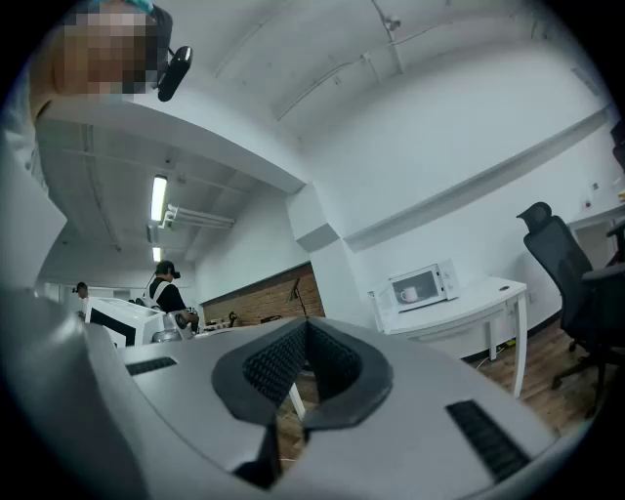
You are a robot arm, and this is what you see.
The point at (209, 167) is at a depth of 1.96 m.
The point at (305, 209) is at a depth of 1.47 m.
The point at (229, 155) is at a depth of 0.97 m.
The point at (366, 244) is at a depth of 1.41 m.
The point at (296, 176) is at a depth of 1.40 m.
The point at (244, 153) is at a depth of 1.00 m.
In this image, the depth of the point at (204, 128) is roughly 0.70 m.
